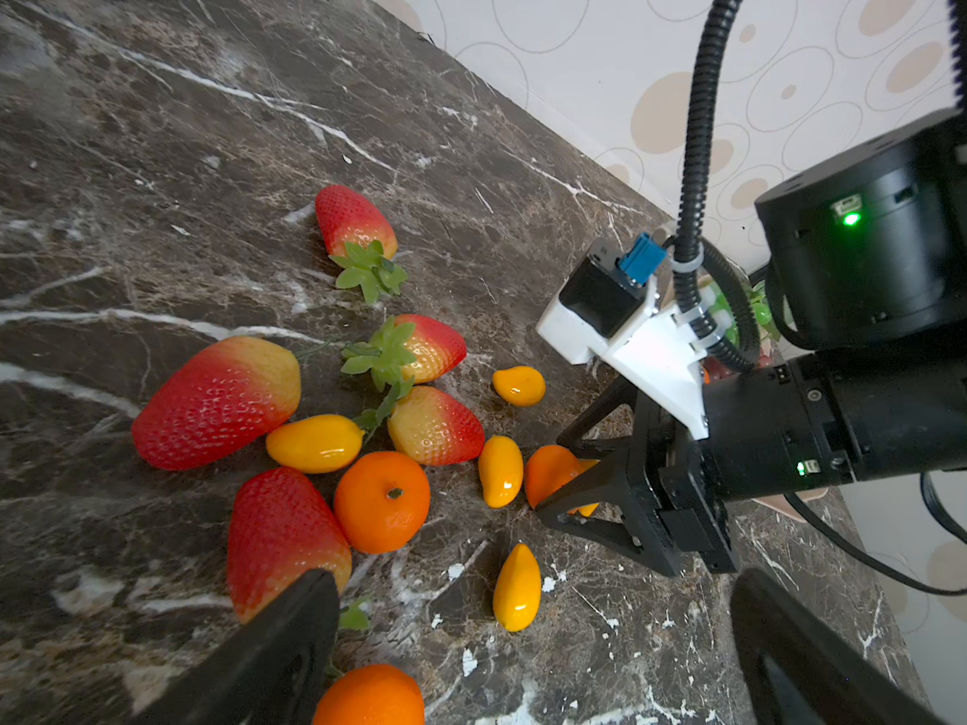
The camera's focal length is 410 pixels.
**Question:** To move the view from the largest strawberry at (229, 396) over to the yellow mango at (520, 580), should the camera pan right or left?
**Answer:** right

**Question:** Rotate this picture by 180°. Which side is the yellow mango on relative to the largest strawberry at (229, 396), left or right?
**Answer:** left

